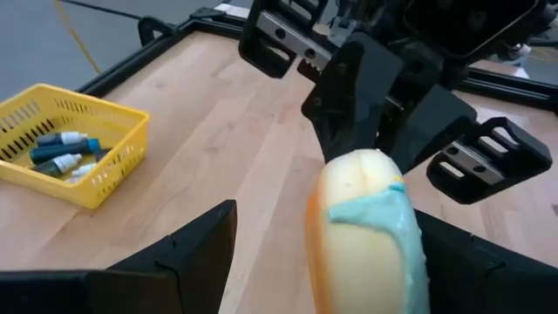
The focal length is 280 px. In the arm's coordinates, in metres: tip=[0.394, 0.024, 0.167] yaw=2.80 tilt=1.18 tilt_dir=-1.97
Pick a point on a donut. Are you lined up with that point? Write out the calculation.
Donut: at (366, 231)
Going straight down, the gripper lands: below the picture
Offset right in the picture ≈ 0.009 m
Offset up in the picture ≈ -0.026 m, after correcting for the viewing angle (in raw pixels, the point is above the landing spot)
Picture right, in the arm's axes = (cos(yaw), sin(yaw)) = (cos(2.80), sin(2.80)) = (-0.942, 0.335)
Picture up, in the arm's axes = (-sin(yaw), cos(yaw)) = (-0.335, -0.942)
Move = offset right × picture right + offset up × picture up = 0.009 × (-0.942, 0.335) + (-0.026) × (-0.335, -0.942) = (0.000, 0.028) m
Goal = tip + move = (0.394, 0.024) + (0.000, 0.028) = (0.394, 0.052) m
Length of the move = √(0.000² + 0.028²) = 0.028 m
Lined up (within 0.02 m)? 0.028 ≥ 0.02, so no
